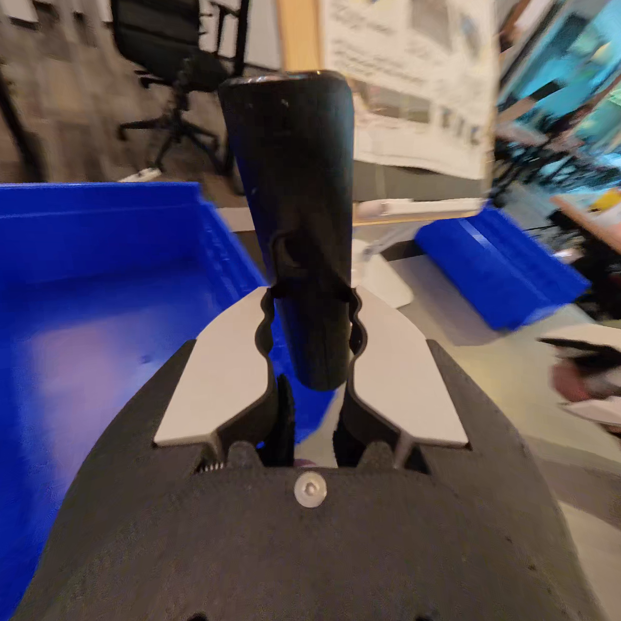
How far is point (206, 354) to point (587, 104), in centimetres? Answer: ~683.6 cm.
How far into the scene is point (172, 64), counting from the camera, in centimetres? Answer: ~138.5 cm.
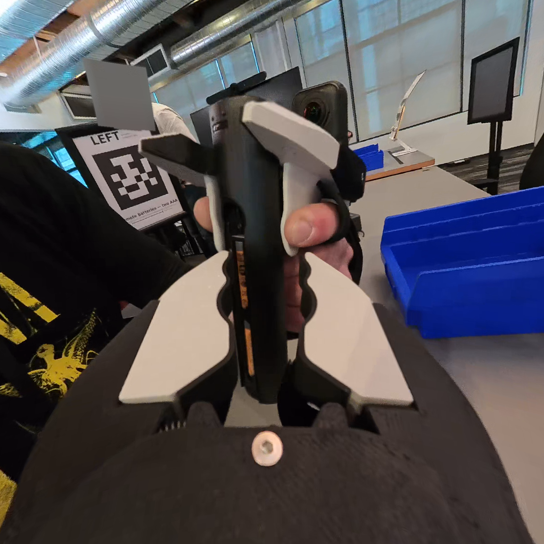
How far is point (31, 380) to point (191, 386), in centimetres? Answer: ~31.6 cm.
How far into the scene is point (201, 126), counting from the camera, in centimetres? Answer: ~370.4 cm.
